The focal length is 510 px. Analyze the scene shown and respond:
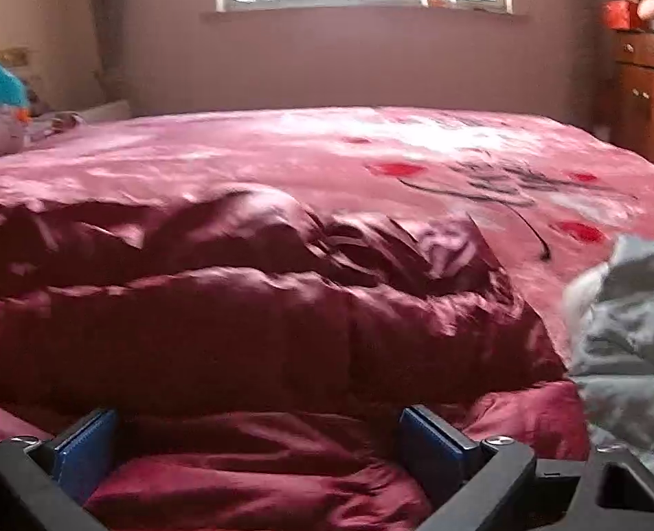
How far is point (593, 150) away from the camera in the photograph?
84.5cm

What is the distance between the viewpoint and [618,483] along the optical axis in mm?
75

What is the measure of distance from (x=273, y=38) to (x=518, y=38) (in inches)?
43.43

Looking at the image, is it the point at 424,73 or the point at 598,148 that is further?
the point at 424,73

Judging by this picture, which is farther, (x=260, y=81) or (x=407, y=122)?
(x=260, y=81)

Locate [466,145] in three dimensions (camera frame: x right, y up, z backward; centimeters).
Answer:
(24.1, 20.6, -84.4)

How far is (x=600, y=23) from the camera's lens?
1.86 m

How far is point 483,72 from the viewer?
211.9 cm

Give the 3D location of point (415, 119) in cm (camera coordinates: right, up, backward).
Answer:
(21.4, 35.1, -118.6)

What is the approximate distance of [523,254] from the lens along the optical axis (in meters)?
0.42

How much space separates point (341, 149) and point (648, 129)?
142.8 centimetres

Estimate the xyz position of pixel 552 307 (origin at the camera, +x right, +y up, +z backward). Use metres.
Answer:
(0.161, -0.027, -0.339)

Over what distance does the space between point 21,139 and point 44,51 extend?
1354mm

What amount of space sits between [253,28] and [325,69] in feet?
1.26

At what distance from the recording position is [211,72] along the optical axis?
7.379 ft

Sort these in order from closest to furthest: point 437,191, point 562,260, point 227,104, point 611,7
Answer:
1. point 562,260
2. point 437,191
3. point 611,7
4. point 227,104

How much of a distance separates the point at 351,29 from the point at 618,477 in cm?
232.1

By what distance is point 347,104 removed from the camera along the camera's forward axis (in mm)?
2251

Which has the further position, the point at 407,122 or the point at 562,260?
the point at 407,122

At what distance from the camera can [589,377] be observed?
0.22m

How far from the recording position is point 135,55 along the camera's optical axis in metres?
2.24

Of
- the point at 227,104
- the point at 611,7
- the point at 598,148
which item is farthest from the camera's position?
the point at 227,104

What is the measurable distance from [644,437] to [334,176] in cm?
54.0
